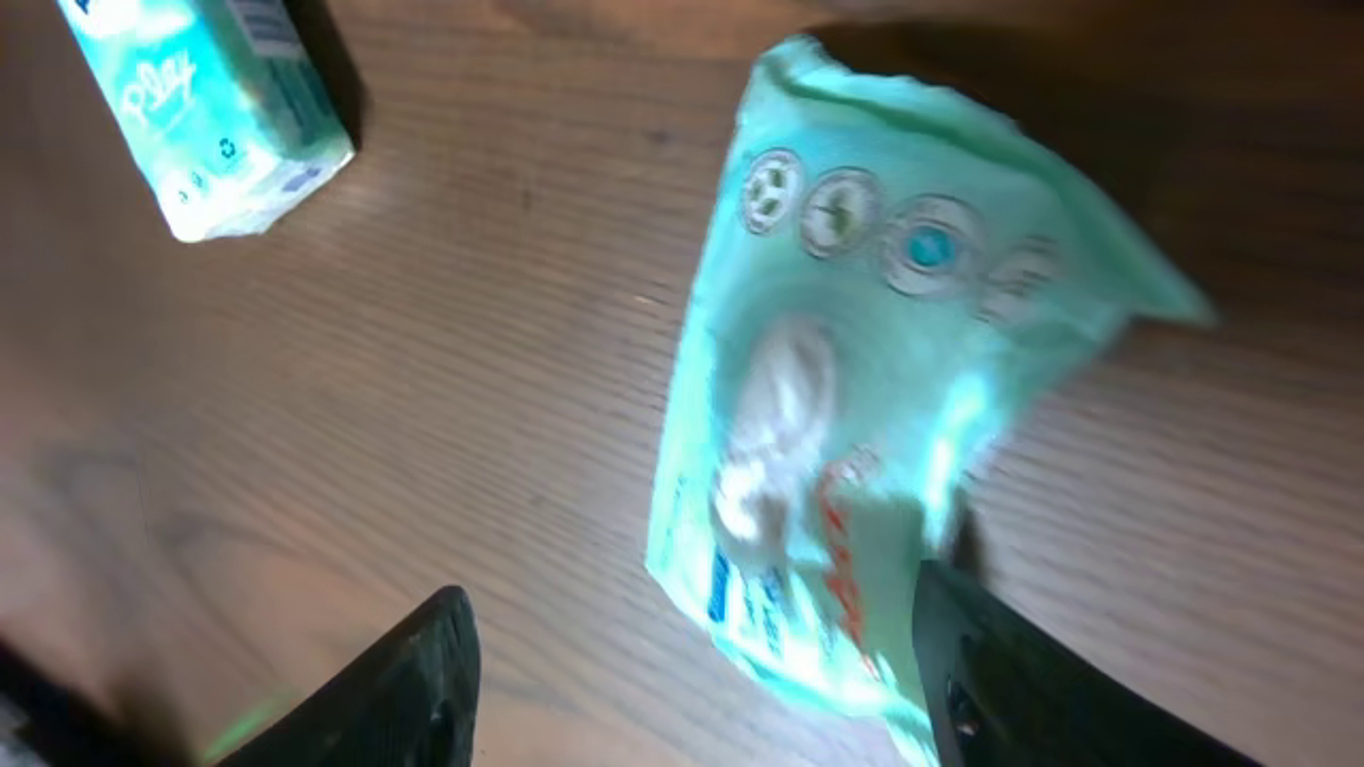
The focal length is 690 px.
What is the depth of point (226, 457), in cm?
25.6
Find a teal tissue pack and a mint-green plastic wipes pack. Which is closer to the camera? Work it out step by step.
Teal tissue pack: at (209, 84), depth ≈ 16.2 cm
Mint-green plastic wipes pack: at (930, 269), depth ≈ 9.6 cm
Compare the depths: 9.6 < 16.2
Answer: mint-green plastic wipes pack
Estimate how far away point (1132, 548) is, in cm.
12.6
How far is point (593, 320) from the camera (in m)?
0.166
